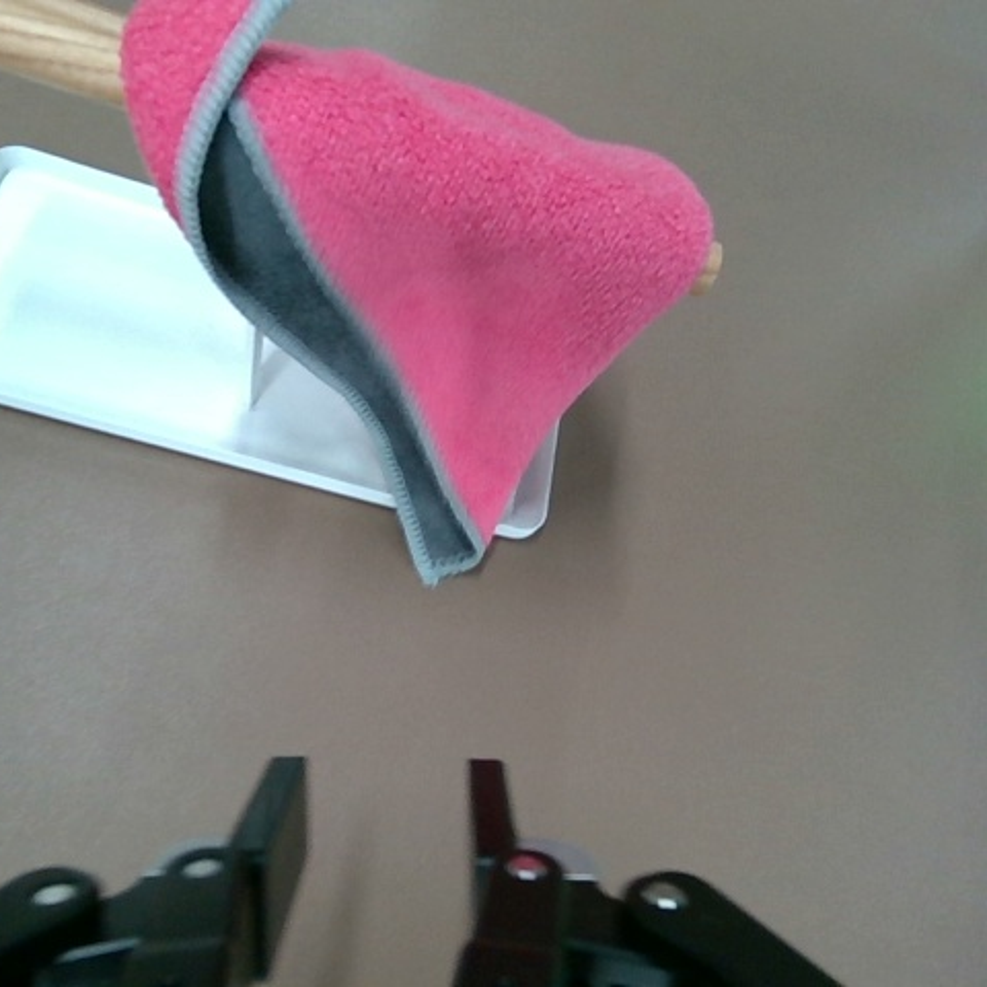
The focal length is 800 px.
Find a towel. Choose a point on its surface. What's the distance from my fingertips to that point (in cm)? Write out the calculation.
Where the fingertips would meet: pixel (386, 803), depth ≈ 16.4 cm
Towel: pixel (471, 229), depth ≈ 19.6 cm
Forward = object depth − fingertip depth = 19.6 − 16.4 = 3.2 cm
Right of the fingertips ≈ 1.9 cm
Down from the fingertips ≈ -12.9 cm
Total distance = √(forward² + right² + down²) = √(3.2² + 1.9² + (-12.9)²) = 13.4 cm
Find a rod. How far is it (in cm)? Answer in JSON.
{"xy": [1, 31], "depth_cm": 17.8}
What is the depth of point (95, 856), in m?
0.235
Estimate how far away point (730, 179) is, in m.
0.414
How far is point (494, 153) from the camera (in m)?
0.188
